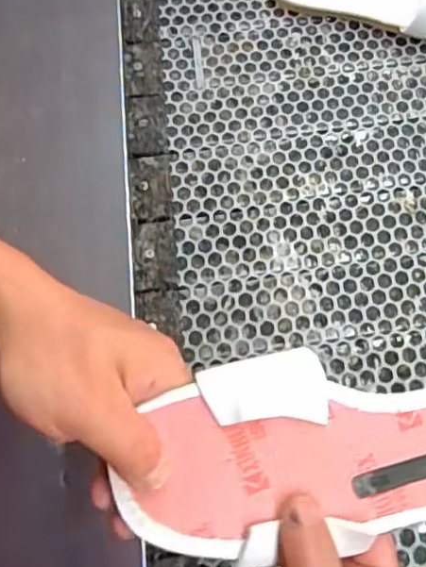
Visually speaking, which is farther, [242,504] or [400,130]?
[400,130]

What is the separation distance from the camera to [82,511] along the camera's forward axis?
1.624 ft

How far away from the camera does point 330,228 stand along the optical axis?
528mm

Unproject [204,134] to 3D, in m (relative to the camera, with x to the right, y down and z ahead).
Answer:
(-0.008, -0.146, 0.563)

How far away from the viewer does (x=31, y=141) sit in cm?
55.5

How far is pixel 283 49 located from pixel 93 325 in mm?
390

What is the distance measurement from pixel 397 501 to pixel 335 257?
0.836ft

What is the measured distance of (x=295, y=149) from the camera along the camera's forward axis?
0.548 meters

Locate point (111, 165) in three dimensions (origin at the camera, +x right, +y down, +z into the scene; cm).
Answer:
(-9.0, -11.0, 54.3)

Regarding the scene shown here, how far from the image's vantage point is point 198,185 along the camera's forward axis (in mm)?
553

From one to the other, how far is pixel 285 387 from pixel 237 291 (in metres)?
0.221

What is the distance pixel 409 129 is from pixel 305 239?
0.152 meters

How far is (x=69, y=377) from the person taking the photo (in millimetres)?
302

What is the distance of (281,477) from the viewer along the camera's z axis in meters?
0.314

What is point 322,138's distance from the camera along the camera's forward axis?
1.804 ft

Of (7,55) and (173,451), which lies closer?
(173,451)

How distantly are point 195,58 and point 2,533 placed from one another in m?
0.432

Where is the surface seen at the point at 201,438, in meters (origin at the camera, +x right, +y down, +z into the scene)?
(-0.003, 0.074, 0.318)

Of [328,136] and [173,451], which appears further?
[328,136]

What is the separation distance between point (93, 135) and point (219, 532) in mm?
361

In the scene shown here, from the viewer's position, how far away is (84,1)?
1.917 ft
